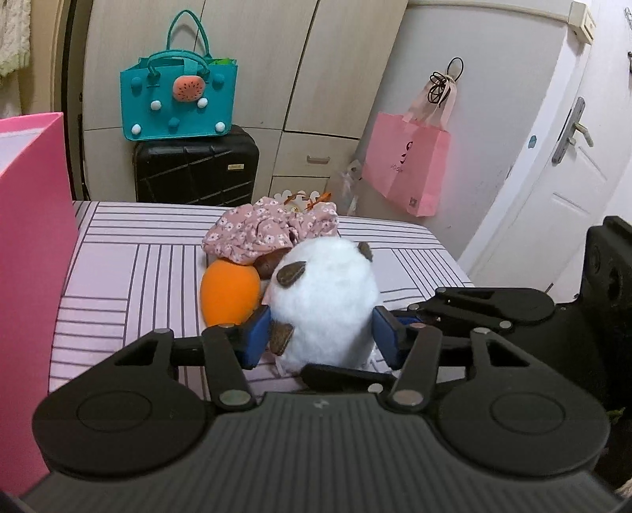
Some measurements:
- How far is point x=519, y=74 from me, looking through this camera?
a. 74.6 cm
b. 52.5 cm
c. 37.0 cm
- b.
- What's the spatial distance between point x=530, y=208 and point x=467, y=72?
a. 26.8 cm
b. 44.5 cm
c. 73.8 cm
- b.
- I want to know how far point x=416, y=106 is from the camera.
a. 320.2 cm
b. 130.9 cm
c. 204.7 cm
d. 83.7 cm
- d.
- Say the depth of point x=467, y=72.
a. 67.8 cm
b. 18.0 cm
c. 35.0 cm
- a.
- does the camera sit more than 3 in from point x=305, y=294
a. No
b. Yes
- b.
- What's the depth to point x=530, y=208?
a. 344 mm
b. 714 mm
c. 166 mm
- b.
